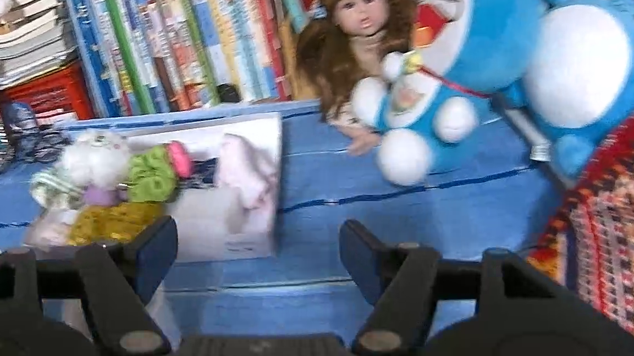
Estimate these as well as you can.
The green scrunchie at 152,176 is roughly 52mm across.
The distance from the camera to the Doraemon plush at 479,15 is 316mm.
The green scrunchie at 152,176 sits 443mm from the camera.
